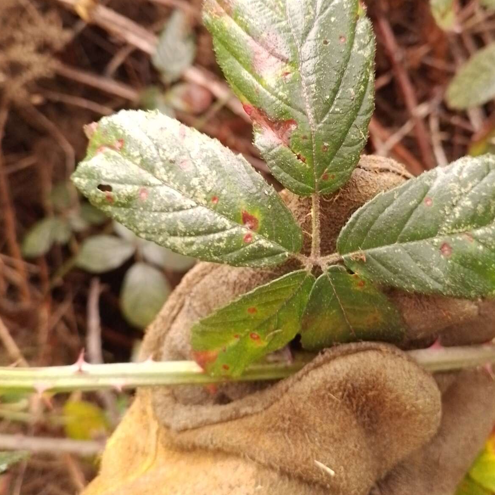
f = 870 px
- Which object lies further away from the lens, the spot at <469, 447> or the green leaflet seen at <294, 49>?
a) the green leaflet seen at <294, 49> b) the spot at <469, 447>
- b)
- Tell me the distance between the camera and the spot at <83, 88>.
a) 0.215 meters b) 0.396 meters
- b)
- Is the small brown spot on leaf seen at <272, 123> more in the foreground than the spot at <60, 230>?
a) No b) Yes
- b)
